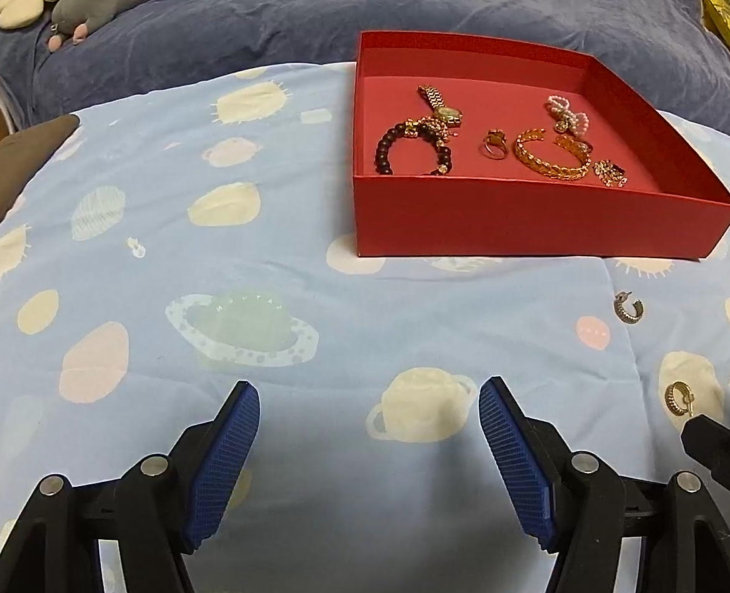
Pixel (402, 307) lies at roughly 17.5 cm from the camera.
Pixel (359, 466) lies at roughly 13.3 cm from the camera.
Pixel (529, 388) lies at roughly 15.0 cm from the camera.
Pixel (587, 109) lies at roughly 30.6 cm from the camera.
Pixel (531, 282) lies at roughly 18.3 cm from the camera.
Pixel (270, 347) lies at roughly 16.2 cm from the camera.
